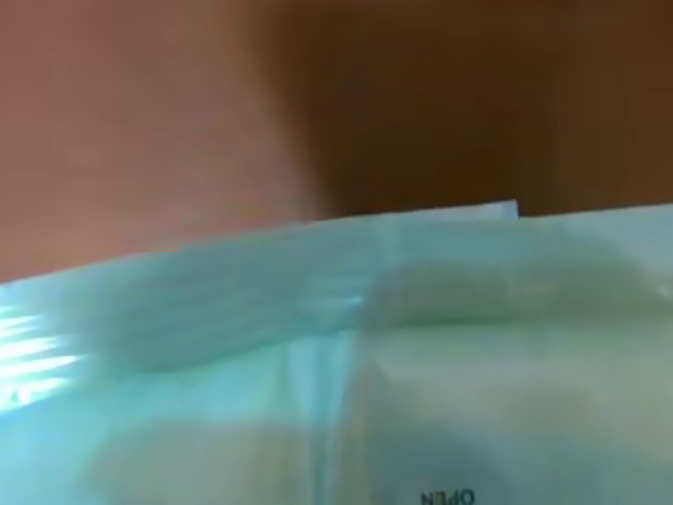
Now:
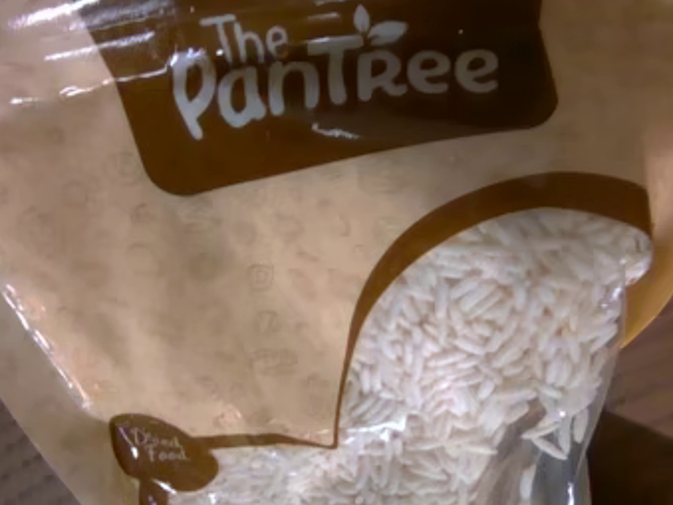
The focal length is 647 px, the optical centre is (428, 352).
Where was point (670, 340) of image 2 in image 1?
out of view
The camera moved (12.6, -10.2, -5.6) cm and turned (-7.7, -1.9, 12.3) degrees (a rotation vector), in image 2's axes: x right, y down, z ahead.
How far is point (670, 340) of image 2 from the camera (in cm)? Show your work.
Match in image 1: out of view, so can't triangulate
Depth ≈ 13.9 cm
